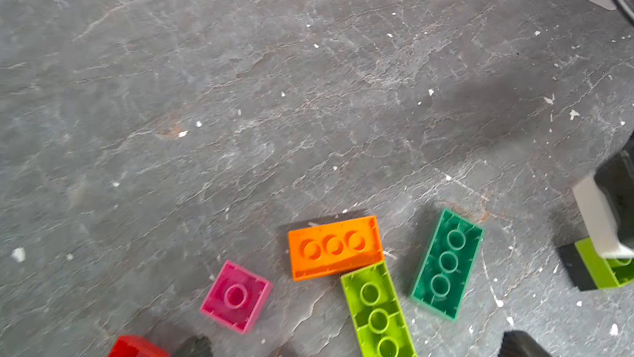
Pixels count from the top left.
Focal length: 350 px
I'm about to grab the pink square at (238,294). How wide is it? No need to be exact. roughly 35 millimetres
wondering how long the orange brick is
No need to be exact. roughly 64 millimetres
